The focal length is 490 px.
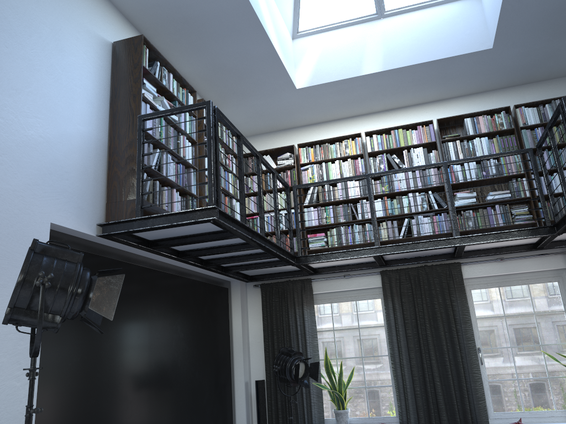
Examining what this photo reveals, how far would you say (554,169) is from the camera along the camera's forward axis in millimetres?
5577

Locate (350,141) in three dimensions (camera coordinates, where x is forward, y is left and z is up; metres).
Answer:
(6.37, -0.87, 0.67)

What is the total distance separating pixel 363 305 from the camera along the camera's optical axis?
242 inches

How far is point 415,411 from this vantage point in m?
5.45

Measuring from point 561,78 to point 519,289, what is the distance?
8.76 feet

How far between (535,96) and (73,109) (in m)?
5.37

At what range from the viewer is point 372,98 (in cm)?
627

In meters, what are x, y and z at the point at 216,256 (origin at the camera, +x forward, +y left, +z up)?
(5.06, 0.68, -0.67)

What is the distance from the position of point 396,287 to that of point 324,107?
2.45m

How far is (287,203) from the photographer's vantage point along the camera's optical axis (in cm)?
555

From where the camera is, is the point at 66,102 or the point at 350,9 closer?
the point at 66,102

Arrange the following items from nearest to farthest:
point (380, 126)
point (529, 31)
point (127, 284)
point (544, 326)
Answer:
point (127, 284) → point (529, 31) → point (544, 326) → point (380, 126)

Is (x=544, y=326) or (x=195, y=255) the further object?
(x=544, y=326)

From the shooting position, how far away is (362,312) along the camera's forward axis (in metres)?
6.12

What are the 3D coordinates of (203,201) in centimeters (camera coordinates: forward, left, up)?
(486, 79, -9)

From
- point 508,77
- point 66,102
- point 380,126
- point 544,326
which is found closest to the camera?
point 66,102

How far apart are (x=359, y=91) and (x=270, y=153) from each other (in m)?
1.51

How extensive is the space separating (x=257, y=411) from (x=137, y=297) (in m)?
2.51

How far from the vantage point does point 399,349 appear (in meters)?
5.63

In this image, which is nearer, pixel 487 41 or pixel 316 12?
pixel 487 41

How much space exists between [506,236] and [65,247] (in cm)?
404

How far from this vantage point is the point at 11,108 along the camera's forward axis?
298 centimetres

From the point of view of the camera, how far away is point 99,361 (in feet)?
11.8
